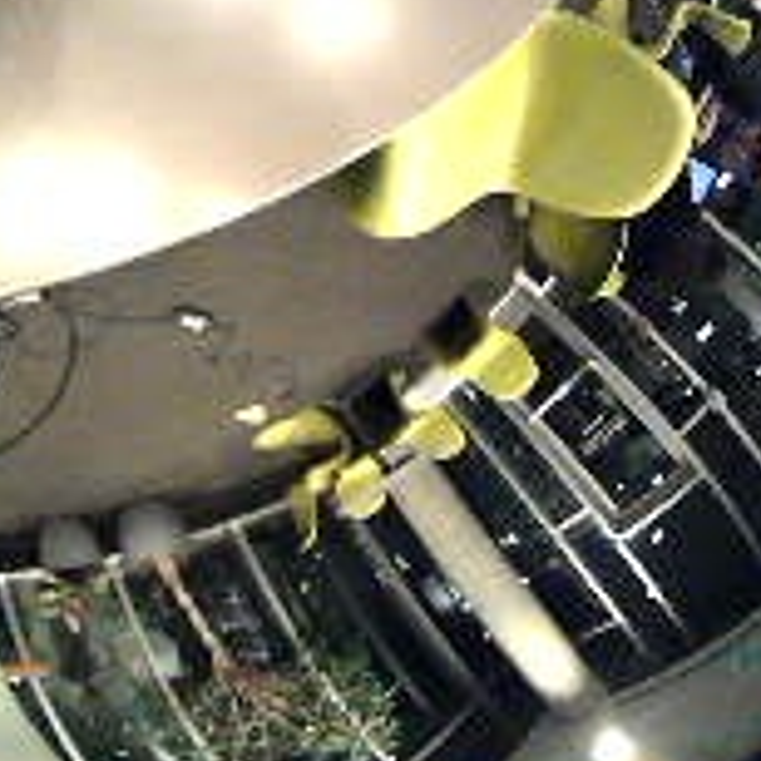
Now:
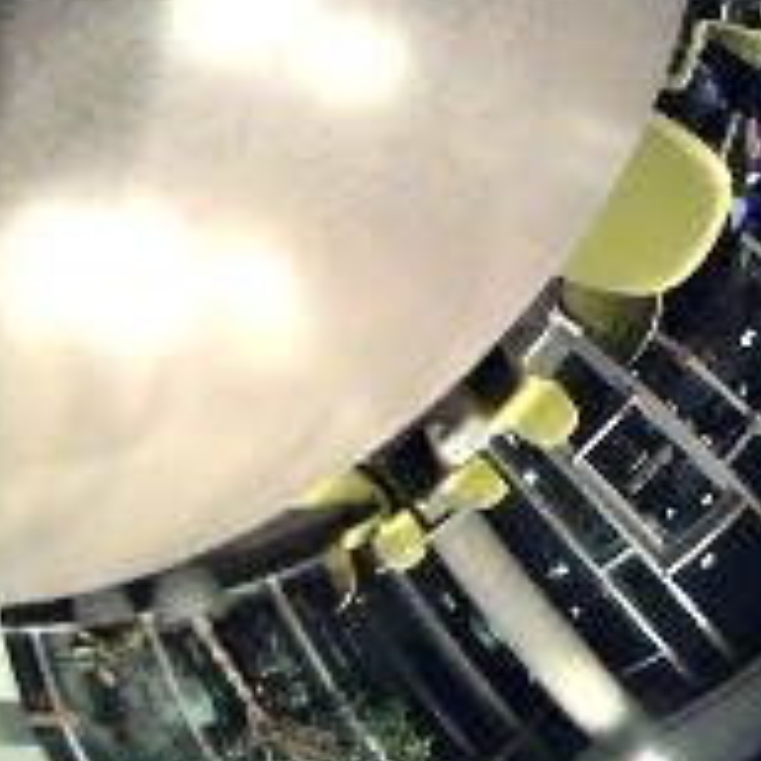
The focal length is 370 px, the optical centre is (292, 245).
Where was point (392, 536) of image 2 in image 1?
[353, 482]
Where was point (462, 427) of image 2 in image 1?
[424, 377]
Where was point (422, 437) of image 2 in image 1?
[385, 384]
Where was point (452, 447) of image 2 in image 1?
[414, 396]
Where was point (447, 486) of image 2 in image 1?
[407, 434]
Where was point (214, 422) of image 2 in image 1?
out of view
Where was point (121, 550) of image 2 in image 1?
[158, 138]
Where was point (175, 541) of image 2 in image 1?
[209, 154]
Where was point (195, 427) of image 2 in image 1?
out of view
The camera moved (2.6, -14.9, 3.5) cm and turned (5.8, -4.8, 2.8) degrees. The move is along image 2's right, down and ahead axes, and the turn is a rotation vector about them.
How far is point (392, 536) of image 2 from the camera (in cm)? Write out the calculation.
Same point in image 1: (353, 482)
Lens distortion: too large to triangulate
Depth by eye ≈ 251.9 cm
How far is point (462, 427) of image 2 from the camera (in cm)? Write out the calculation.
Same point in image 1: (424, 377)
Lens distortion: too large to triangulate
Depth by eye ≈ 305.3 cm
